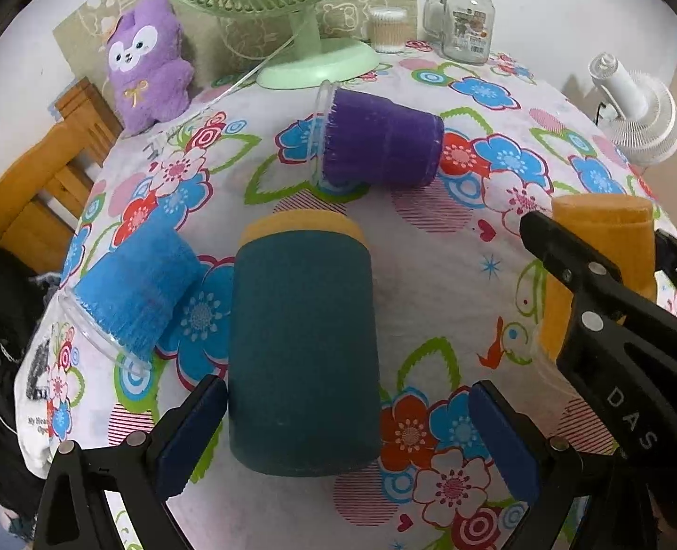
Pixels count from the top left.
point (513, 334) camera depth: 14.2 cm
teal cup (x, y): (303, 343)
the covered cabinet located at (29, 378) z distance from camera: Not in frame
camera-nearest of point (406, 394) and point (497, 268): Point (406, 394)
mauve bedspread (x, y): Not visible
